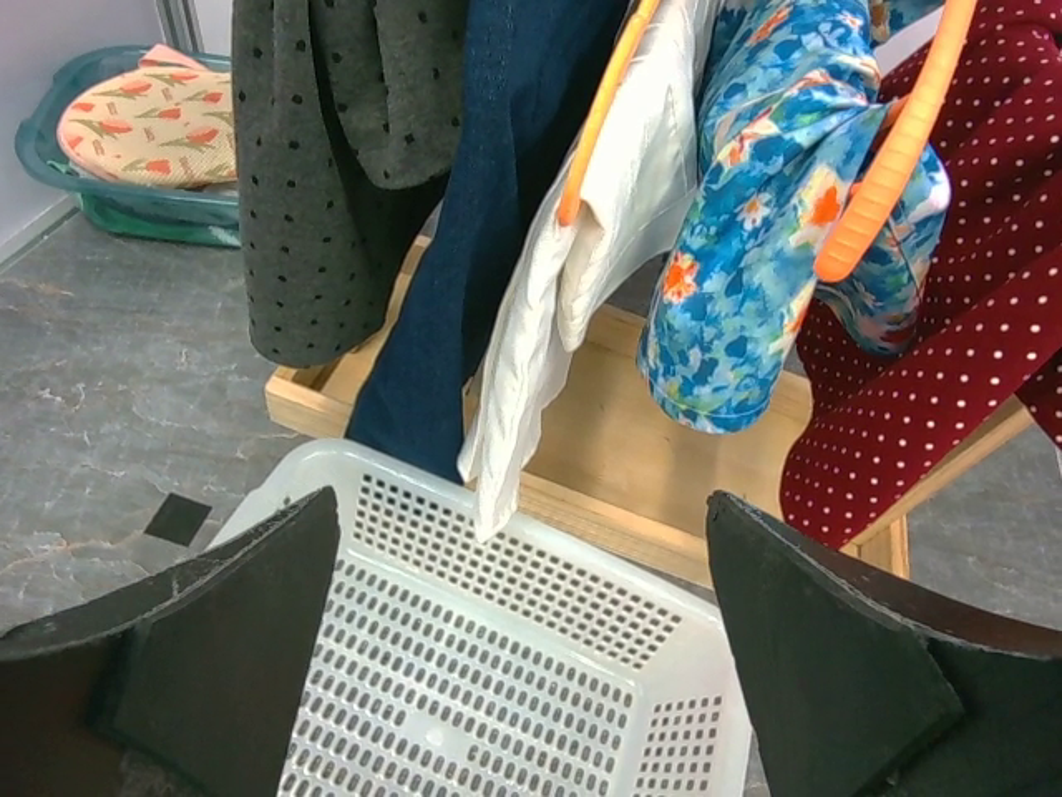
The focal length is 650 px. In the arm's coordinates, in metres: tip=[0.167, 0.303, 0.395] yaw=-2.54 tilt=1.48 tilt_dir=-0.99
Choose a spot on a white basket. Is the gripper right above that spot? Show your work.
White basket: at (498, 731)
Going straight down, the gripper lands at: (440, 733)
Error right in the picture ≈ 0.041 m
Error up in the picture ≈ 0.002 m
Picture right, in the arm's axes = (cos(yaw), sin(yaw)) = (cos(-2.54), sin(-2.54)) = (-0.824, -0.566)
Picture up, in the arm's axes = (-sin(yaw), cos(yaw)) = (0.566, -0.824)
Move = error right × picture right + error up × picture up = 0.041 × (-0.824, -0.566) + 0.002 × (0.566, -0.824) = (-0.033, -0.025) m
New position = tip + move = (0.167, 0.303) + (-0.033, -0.025) = (0.134, 0.278) m
Distance to move = √((-0.033)² + (-0.025)²) = 0.041 m
Lined up (within 0.02 m)? 0.041 ≥ 0.02, so no
